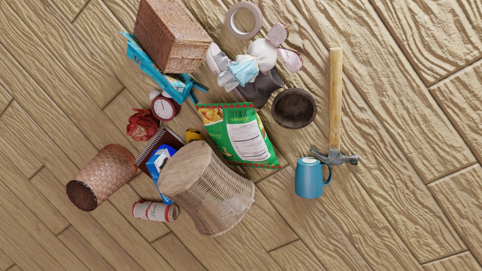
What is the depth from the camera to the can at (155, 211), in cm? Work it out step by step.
Edges: (131, 209), (178, 213)
Physical span parallel to the image plane ≈ 17.3 cm
Apparent span = sqrt((178 - 131)^2 + (213 - 209)^2) = 47 px
Focal length ≈ 350 px
Depth = focal length * physical span / apparent span = 350 * 17.3 / 47 = 128.8 cm
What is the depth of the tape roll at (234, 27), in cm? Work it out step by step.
Edges: (244, 1), (244, 39)
Physical span parallel to the image plane ≈ 10.1 cm
Apparent span = 39 - 1 = 38 px
Depth = focal length * physical span / apparent span = 350 * 10.1 / 38 = 93.0 cm
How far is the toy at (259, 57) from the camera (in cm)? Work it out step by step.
Edges: (219, 86), (291, 50)
Physical span parallel to the image plane ≈ 19.6 cm
Apparent span = sqrt((291 - 219)^2 + (86 - 50)^2) = 80 px
Depth = focal length * physical span / apparent span = 350 * 19.6 / 80 = 85.8 cm
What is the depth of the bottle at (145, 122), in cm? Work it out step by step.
Edges: (126, 125), (159, 125)
Physical span parallel to the image plane ≈ 10.3 cm
Apparent span = 159 - 126 = 33 px
Depth = focal length * physical span / apparent span = 350 * 10.3 / 33 = 109.2 cm
